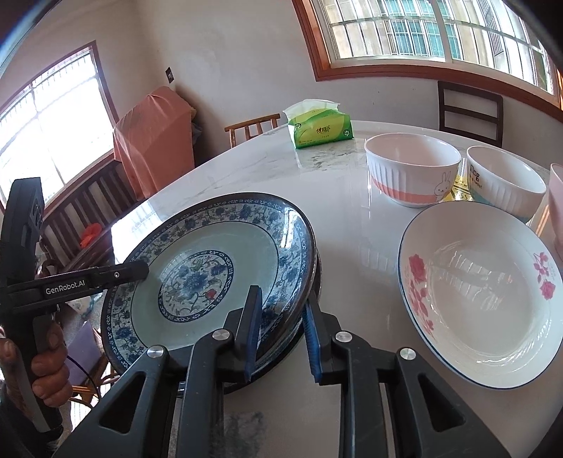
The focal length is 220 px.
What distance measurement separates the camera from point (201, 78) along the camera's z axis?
151.9cm

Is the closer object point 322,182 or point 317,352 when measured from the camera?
point 317,352

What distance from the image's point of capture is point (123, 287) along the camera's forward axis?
0.538ft

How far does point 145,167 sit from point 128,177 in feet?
1.334

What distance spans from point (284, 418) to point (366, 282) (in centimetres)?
11.5

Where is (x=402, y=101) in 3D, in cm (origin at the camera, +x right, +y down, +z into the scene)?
(60.2, -67.3, 78.3)

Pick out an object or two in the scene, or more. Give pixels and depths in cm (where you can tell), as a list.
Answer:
- ribbed white bowl [503, 180]
- white rose plate [486, 303]
- rabbit bowl [412, 169]: 16.1 cm

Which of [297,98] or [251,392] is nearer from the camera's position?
[251,392]

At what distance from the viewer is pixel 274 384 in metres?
0.116

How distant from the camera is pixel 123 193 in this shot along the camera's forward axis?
210.4cm

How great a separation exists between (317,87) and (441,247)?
4.122 feet

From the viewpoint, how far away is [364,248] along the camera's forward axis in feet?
0.610

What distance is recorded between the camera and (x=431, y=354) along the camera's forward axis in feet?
0.326

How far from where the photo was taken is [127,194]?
2138mm

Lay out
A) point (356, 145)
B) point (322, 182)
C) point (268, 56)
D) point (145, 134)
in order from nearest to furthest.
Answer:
point (322, 182)
point (356, 145)
point (268, 56)
point (145, 134)

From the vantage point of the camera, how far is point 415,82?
670 millimetres

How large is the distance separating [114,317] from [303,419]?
167 mm

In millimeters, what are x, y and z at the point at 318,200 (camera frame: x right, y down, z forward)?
(47, -47, 263)
